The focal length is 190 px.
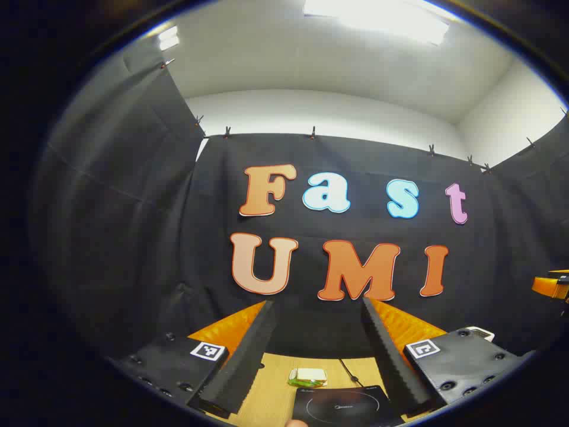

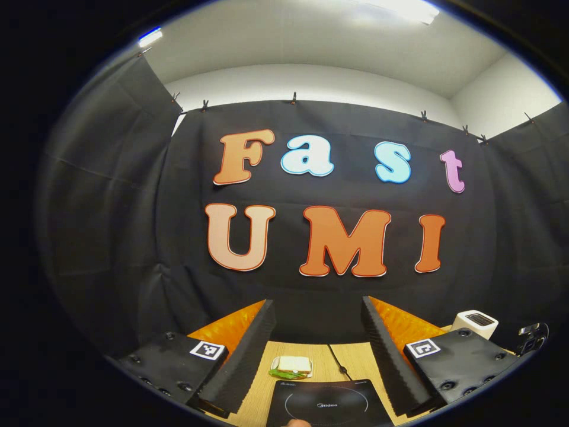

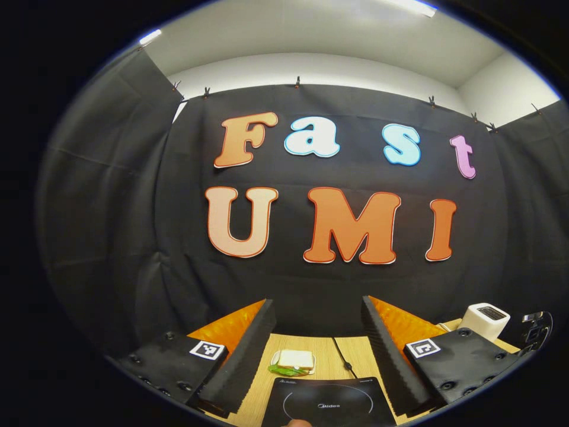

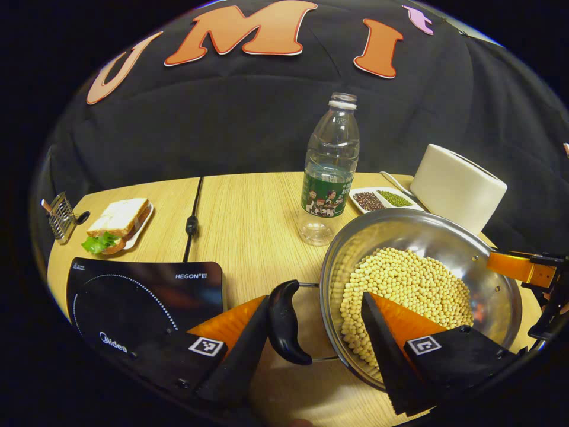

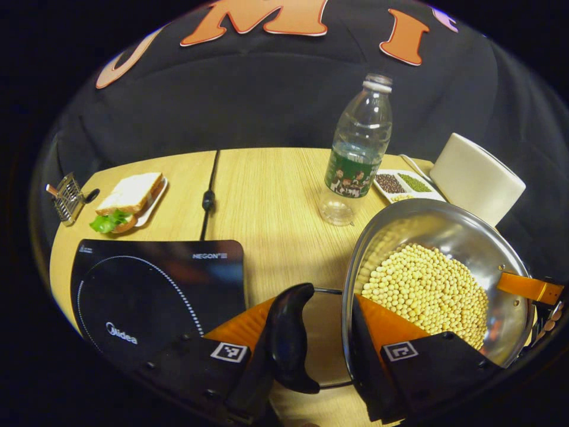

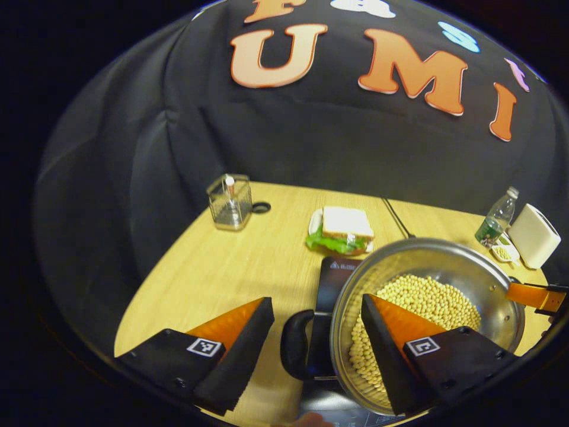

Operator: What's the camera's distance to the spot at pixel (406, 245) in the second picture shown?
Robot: 642 millimetres
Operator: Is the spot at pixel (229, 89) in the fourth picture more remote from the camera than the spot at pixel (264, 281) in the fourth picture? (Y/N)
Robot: Y
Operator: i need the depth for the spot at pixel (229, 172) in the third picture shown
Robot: 741 millimetres
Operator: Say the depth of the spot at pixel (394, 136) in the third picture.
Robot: 655 millimetres
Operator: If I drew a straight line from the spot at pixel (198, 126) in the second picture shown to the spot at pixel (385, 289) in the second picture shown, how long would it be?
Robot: 1308 millimetres
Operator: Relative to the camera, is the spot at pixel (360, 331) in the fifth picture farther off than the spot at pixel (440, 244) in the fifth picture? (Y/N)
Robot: N
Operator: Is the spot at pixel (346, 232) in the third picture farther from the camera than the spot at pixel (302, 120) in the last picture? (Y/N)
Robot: Y
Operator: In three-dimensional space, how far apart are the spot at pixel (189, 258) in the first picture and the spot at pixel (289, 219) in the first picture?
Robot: 520 millimetres
